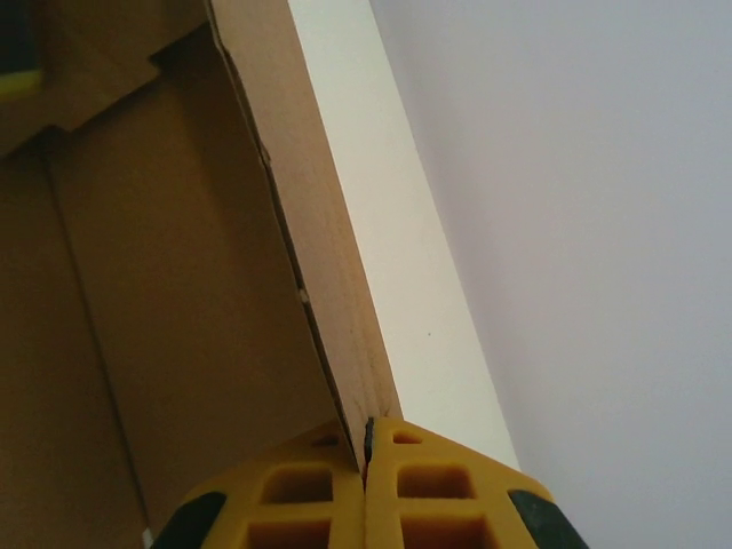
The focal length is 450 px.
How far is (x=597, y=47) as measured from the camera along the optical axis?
378 mm

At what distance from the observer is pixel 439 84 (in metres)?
0.438

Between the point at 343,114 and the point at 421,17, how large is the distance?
18.7 centimetres

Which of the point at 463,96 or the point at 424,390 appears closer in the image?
the point at 424,390

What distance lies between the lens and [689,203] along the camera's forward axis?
39.1 cm

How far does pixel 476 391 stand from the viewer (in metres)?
0.457

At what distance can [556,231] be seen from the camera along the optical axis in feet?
1.461

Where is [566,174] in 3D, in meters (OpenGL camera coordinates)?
(0.189, 0.094, -0.423)

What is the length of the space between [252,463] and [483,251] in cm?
43.7

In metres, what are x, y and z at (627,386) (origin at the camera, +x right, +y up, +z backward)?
(0.273, -0.119, -0.467)

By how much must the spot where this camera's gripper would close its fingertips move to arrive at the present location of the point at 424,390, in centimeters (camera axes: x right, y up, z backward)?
(4.2, -5.4, -24.7)

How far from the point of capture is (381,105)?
37.3 centimetres

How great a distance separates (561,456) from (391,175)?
0.397 metres

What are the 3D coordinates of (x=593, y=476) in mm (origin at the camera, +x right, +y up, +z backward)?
(262, -237, -517)

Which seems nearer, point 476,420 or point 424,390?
point 424,390

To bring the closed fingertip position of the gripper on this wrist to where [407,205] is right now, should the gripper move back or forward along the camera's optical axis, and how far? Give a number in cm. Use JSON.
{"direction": "forward", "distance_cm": 28.9}

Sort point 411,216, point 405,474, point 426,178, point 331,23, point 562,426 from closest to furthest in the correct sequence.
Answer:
point 405,474 < point 331,23 < point 411,216 < point 426,178 < point 562,426

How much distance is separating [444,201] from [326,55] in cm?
21.6

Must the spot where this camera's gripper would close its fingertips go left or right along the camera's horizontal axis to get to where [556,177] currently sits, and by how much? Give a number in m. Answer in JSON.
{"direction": "right", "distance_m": 0.180}

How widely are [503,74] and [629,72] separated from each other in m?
0.104

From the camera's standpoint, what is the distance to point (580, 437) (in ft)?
1.665

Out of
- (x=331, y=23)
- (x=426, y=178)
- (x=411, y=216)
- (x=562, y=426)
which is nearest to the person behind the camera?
(x=331, y=23)

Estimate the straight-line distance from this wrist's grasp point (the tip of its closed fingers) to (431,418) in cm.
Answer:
26.5

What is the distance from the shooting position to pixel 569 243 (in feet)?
1.457

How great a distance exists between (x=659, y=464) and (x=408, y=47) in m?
0.513

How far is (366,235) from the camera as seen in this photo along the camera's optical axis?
30.6cm

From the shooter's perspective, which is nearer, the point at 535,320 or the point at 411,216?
the point at 411,216
